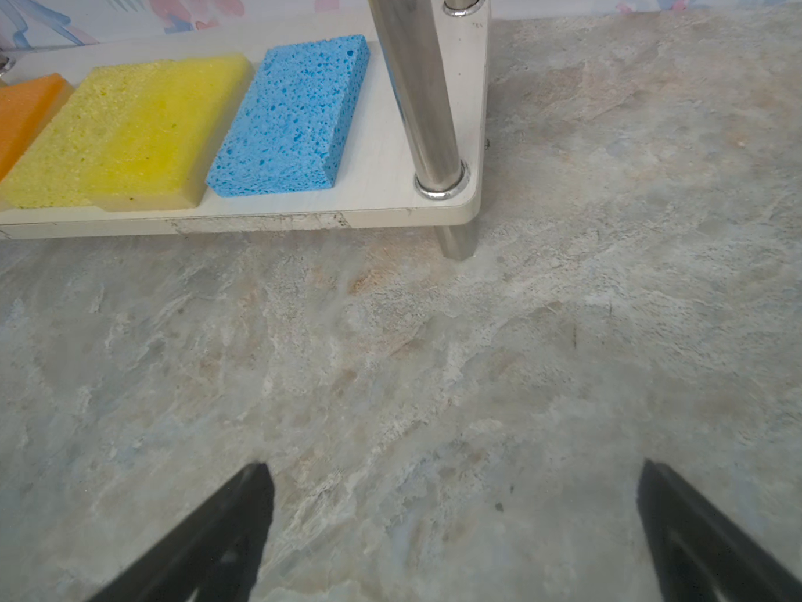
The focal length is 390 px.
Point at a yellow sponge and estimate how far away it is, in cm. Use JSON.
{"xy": [153, 164], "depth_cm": 23.1}
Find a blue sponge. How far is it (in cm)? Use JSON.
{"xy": [284, 142], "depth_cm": 22.8}
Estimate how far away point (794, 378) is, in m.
0.198
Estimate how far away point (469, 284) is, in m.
0.255
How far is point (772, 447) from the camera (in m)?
0.186
